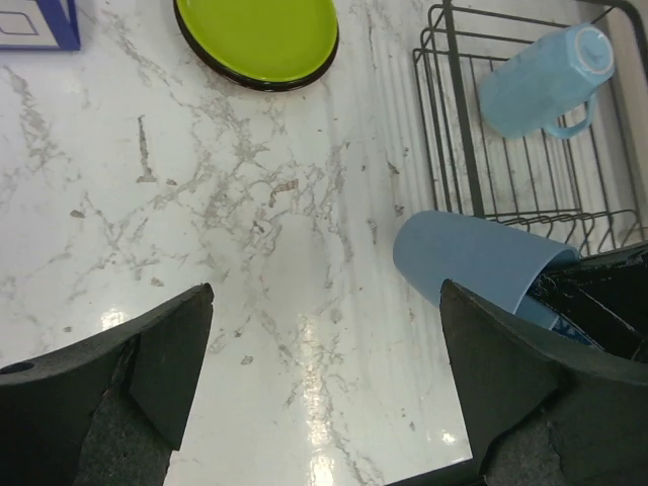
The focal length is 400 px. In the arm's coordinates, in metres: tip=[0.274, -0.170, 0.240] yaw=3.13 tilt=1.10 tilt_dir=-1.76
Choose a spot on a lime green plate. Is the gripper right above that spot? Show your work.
Lime green plate: pixel (268, 45)
Spot straight below the gripper: (247, 311)
Offset right in the image: about 0.007 m
Offset up in the image: about 0.251 m
Image right, in the arm's axes = (cos(yaw), sin(yaw)) = (cos(3.13), sin(3.13)) = (-1.000, 0.012)
Image up, in the arm's axes = (-sin(yaw), cos(yaw)) = (-0.012, -1.000)
Move = offset right * image right + offset up * image up = 0.007 * (-1.000, 0.012) + 0.251 * (-0.012, -1.000) = (-0.010, -0.251) m
Target = tip + move = (0.274, -0.170) + (-0.010, -0.251) = (0.264, -0.421) m
Distance to move = sqrt((-0.010)^2 + (-0.251)^2) = 0.251 m
Lined up (within 0.02 m)? 0.251 >= 0.02, so no
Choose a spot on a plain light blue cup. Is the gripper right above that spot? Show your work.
Plain light blue cup: pixel (496, 258)
Spot straight below the gripper: (247, 311)
Offset right in the image: about 0.119 m
Offset up in the image: about 0.025 m
Image right, in the arm's axes = (cos(yaw), sin(yaw)) = (cos(3.13), sin(3.13)) = (-1.000, 0.012)
Image up, in the arm's axes = (-sin(yaw), cos(yaw)) = (-0.012, -1.000)
Move = offset right * image right + offset up * image up = 0.119 * (-1.000, 0.012) + 0.025 * (-0.012, -1.000) = (-0.119, -0.024) m
Target = tip + move = (0.274, -0.170) + (-0.119, -0.024) = (0.155, -0.194) m
Distance to move = sqrt((-0.119)^2 + (-0.024)^2) = 0.121 m
Lined up (within 0.02 m)? 0.121 >= 0.02, so no
